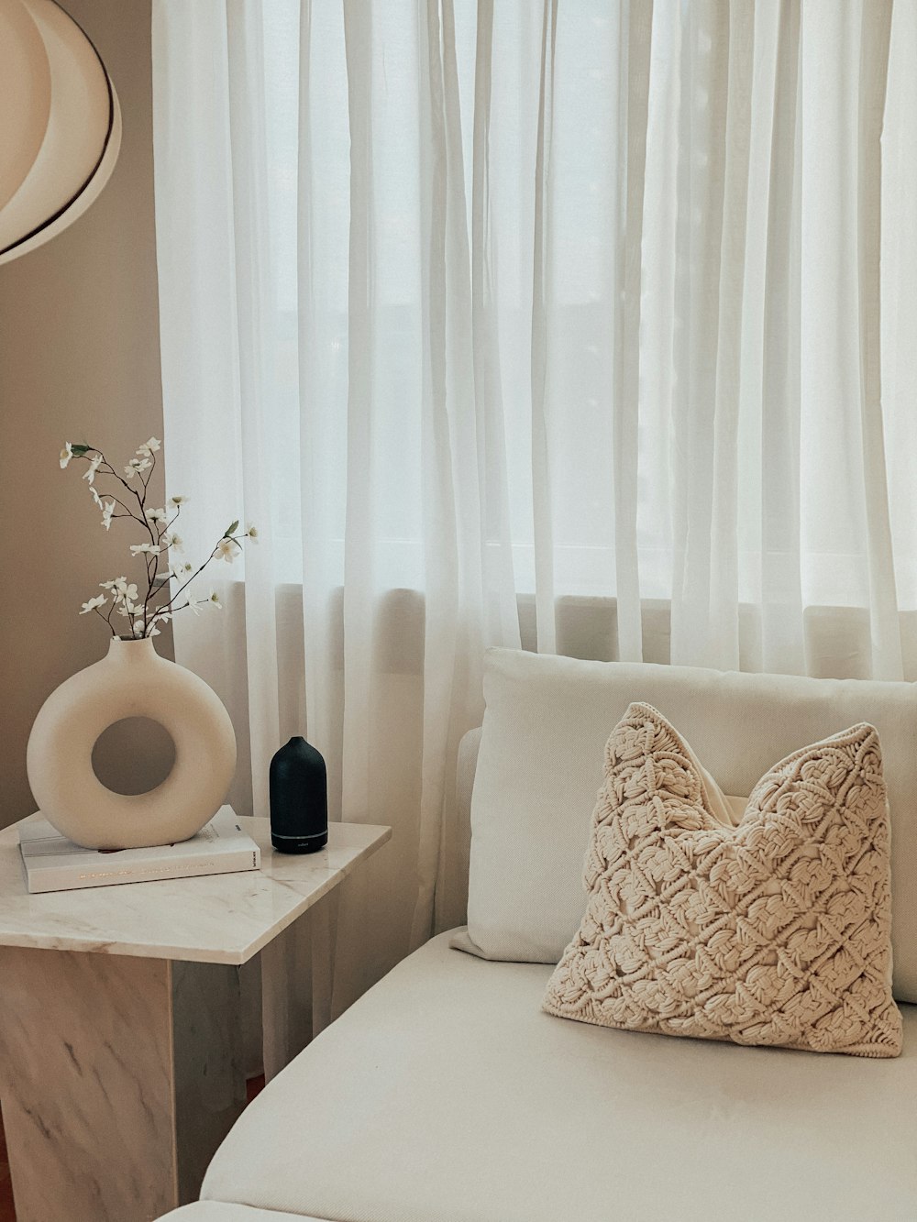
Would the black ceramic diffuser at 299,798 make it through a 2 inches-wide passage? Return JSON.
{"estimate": false}

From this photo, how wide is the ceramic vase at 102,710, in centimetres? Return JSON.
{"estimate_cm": 26.3}

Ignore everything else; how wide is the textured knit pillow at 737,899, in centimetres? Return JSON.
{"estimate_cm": 36.2}

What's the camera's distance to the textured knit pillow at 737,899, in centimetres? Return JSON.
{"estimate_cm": 200.0}

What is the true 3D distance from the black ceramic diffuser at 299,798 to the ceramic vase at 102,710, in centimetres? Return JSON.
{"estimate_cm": 29.3}

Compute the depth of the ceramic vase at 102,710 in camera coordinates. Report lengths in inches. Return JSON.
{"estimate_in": 90.8}

